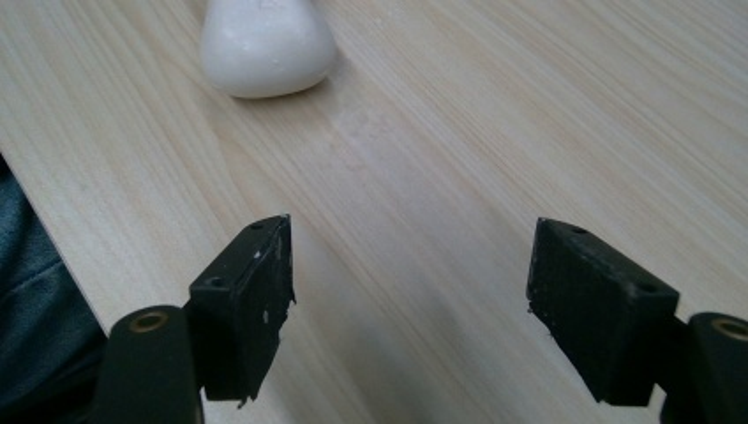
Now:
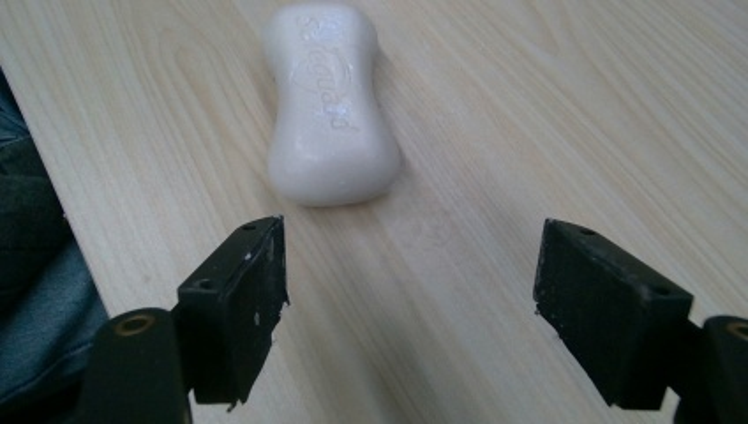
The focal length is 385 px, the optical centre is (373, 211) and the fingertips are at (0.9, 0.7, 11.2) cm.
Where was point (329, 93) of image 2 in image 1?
out of view
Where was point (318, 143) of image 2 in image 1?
[245, 21]
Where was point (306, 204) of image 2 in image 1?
[240, 94]
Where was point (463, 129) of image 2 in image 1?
[401, 28]
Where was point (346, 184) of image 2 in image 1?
[279, 63]
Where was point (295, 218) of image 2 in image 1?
[235, 115]
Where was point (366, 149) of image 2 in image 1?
[294, 25]
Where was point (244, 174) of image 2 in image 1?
[181, 83]
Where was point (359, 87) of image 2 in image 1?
out of view
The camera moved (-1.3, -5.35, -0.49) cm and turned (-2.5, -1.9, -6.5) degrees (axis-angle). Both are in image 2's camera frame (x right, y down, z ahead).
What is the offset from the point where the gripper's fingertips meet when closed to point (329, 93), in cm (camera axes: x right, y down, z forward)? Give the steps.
In image 1: out of view, so can't triangulate
Depth by eye ≈ 14.9 cm
Right of the camera = (x − centre x) × depth ÷ focal length = (329 − 373) × 14.9 ÷ 385 = -1.7 cm
Down from the camera = (y − centre y) × depth ÷ focal length = (93 − 211) × 14.9 ÷ 385 = -4.6 cm
From the fingertips = (right, down, depth) − fingertips = (-1.7, -4.6, 14.9) − (0.9, 0.7, 11.2) = (-2.6, -5.3, 3.7) cm
Between the fingers? no
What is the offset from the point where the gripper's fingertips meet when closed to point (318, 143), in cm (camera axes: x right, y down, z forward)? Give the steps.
In image 1: (245, 21)
Lens distortion: small
Without the rotation = (245, 21) rotated by (2.5, 1.9, 6.5) degrees = (280, -11)
Parallax in y = -11 − 143 = -154 px
Pixels from centre = -11 − 211 = -222 px
Depth = (focal length × move down − pixels from centre × move ahead) ÷ parallax = (385 × (-5.35) − (-222) × (-0.49)) ÷ (-154) = (-2059.75 − 108.78) ÷ (-154) = -2168.53 ÷ (-154) = 14.1 cm
Right of the camera = (x − centre x) × depth ÷ focal length = (318 − 373) × 14.1 ÷ 385 = -2.0 cm
Down from the camera = (y − centre y) × depth ÷ focal length = (143 − 211) × 14.1 ÷ 385 = -2.5 cm
From the fingertips = (right, down, depth) − fingertips = (-2.0, -2.5, 14.1) − (0.9, 0.7, 11.2) = (-2.9, -3.2, 2.9) cm
Between the fingers? no
